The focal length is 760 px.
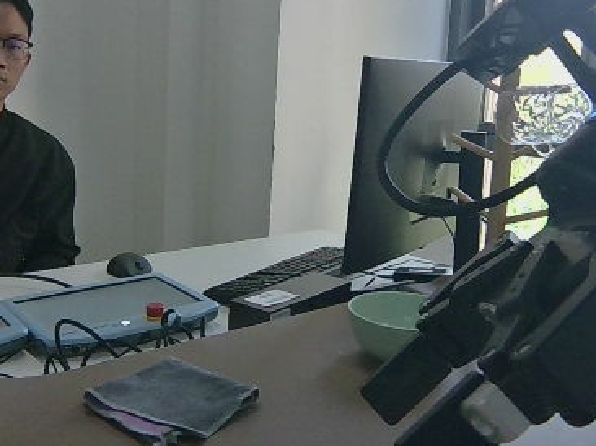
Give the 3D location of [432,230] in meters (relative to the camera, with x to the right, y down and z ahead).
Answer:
(0.236, 0.012, 1.335)

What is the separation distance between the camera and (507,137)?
0.980m

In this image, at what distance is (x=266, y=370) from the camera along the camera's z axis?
826 mm

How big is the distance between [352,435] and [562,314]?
1.478 feet

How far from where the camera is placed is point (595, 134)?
0.309 meters

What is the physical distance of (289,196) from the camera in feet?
8.818

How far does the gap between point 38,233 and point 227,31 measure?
123.7 centimetres

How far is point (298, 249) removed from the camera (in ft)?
5.844

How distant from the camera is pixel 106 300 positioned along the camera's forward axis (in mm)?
1266

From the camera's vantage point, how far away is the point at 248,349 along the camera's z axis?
0.880 m

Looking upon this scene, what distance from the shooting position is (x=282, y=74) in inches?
100.67

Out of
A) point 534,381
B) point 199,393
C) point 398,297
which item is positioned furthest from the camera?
point 398,297

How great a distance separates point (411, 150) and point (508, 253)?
2.849 feet

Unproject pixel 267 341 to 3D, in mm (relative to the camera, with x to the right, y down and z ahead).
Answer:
(-36, 141, 912)

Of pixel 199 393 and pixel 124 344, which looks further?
pixel 124 344

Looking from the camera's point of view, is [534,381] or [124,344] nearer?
[534,381]

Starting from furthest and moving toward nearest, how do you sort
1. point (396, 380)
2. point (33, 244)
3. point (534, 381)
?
point (33, 244) > point (396, 380) > point (534, 381)

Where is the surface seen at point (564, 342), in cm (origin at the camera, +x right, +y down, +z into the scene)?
(9.4, 4.2, 27.2)

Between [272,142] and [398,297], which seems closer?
[398,297]

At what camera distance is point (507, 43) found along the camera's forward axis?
31.3 cm

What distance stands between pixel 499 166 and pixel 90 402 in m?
0.588

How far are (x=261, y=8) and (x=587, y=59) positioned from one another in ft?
7.654

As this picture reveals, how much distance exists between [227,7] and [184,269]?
1.393m
